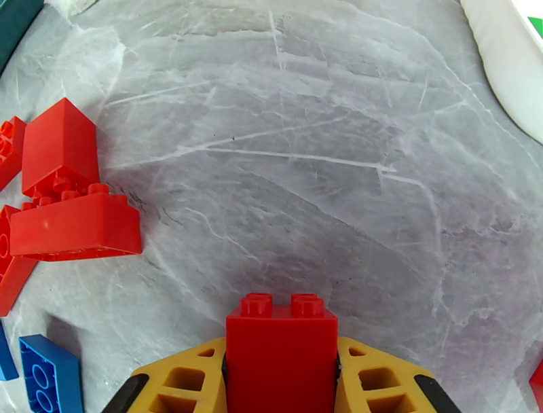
> What is the distance between the camera and point [328, 396]?
About 7.0 cm
> Quick one: depth of point [68, 73]?
About 13.6 cm
> depth of point [165, 128]
About 12.4 cm
> Tell me the distance from the camera to point [232, 120].
About 12.4 cm
> Distance of point [54, 107] from camera < 20 cm? Answer yes or no.
Yes
> How far are point [165, 128] and point [328, 396] from each other?
About 12.8 cm
> So how far is point [68, 73] from point [123, 265]?
About 14.3 cm
> Depth estimate for point [396, 9], please.
About 14.4 cm
